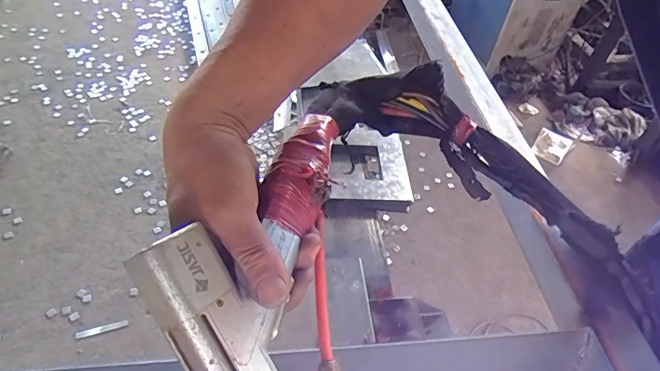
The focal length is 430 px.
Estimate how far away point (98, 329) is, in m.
1.175
